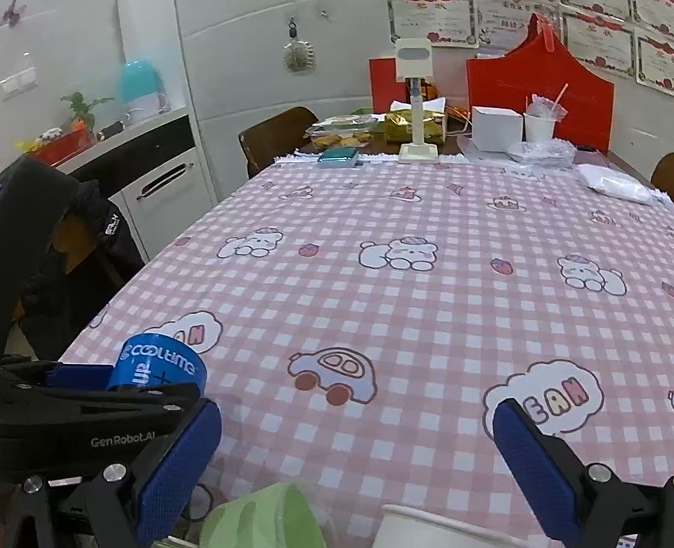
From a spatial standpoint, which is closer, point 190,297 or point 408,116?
point 190,297

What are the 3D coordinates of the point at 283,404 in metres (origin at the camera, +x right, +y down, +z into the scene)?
(-0.036, 0.085, 0.212)

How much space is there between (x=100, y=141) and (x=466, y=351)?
1355 mm

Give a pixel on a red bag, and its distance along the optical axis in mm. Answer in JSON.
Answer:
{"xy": [545, 85], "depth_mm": 652}

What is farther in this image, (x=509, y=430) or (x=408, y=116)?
(x=408, y=116)

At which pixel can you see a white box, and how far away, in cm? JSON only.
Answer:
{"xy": [495, 129], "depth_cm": 60.0}

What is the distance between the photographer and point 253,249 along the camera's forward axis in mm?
383

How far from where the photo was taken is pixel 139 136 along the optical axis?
3.372 feet

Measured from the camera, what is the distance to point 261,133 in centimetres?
73.4

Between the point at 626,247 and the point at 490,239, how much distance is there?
7.52 inches

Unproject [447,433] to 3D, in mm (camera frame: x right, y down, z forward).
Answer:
(65, 93, 178)

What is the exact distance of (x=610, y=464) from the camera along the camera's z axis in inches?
5.12

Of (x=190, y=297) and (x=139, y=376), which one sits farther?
(x=190, y=297)

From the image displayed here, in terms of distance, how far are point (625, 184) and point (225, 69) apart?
51.62 inches

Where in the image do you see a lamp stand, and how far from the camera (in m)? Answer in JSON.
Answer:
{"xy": [418, 113], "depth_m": 0.570}

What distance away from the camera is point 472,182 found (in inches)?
18.68

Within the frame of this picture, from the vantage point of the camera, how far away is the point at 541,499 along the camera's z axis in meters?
0.06

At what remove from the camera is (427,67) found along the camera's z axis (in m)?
0.50

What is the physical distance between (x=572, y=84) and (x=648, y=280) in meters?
0.67

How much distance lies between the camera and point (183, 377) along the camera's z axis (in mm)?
177
